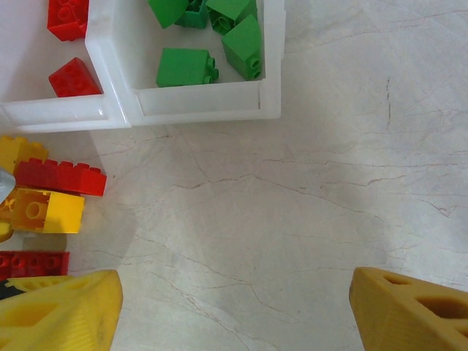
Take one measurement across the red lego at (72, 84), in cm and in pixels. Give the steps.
Actual size ≈ 3.5 cm
Edge pixels: (56, 94), (90, 74)
Apparent size = √((90 − 56)² + (94 − 74)²) = 39 px
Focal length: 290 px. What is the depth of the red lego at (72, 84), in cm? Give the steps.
Distance from the camera = focal length × actual size / apparent size = 290 × 3.5 / 39 = 26.0 cm
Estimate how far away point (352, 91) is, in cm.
23.5
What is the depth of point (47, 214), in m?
0.215
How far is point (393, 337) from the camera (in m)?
0.071
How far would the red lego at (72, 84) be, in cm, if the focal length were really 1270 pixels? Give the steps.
Distance from the camera = focal length × actual size / apparent size = 1270 × 3.5 / 39 = 114.0 cm
